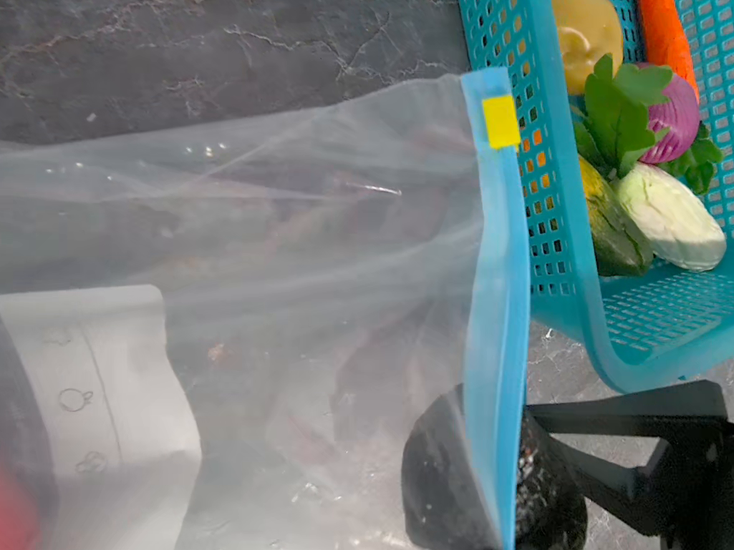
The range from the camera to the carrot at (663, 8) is 34 centimetres.
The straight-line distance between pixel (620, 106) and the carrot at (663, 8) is 16 centimetres.
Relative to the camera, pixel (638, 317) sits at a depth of 27 centimetres.
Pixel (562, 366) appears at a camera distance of 32 centimetres.
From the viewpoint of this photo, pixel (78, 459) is 23 centimetres away.
